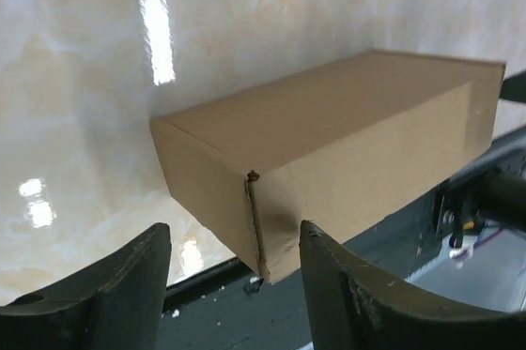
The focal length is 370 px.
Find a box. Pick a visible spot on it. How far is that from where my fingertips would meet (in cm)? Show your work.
Where the fingertips would meet: at (233, 231), depth ≈ 14.9 cm
Box: at (333, 145), depth ≈ 15.0 cm
Ahead = object depth − fingertip depth = 15.0 − 14.9 = 0.1 cm
Right of the fingertips ≈ 4.1 cm
Down from the fingertips ≈ -3.5 cm
Distance = √(ahead² + right² + down²) = √(0.1² + 4.1² + (-3.5)²) = 5.4 cm
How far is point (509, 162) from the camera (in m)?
0.47
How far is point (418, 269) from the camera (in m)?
0.44
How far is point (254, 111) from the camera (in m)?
0.19
